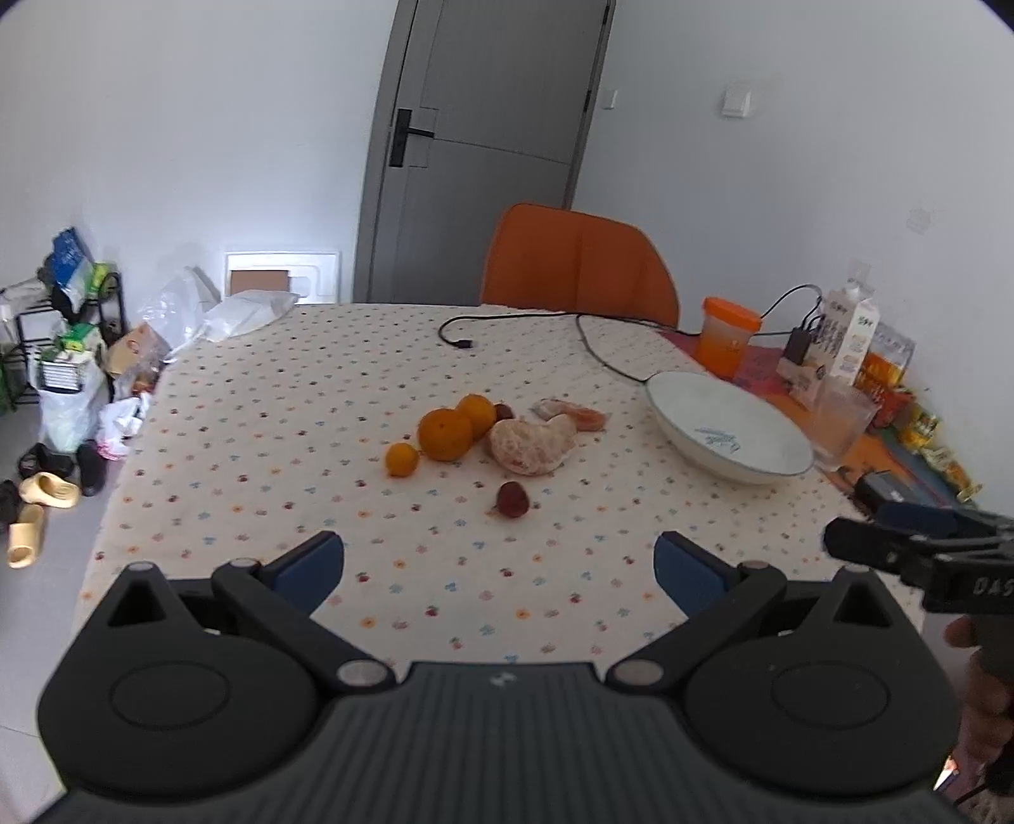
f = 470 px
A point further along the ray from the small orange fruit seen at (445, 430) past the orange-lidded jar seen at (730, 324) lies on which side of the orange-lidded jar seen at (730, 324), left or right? right
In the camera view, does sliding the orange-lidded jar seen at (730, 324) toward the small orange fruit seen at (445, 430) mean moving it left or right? left
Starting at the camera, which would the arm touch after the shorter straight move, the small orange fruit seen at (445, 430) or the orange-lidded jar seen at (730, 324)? the small orange fruit
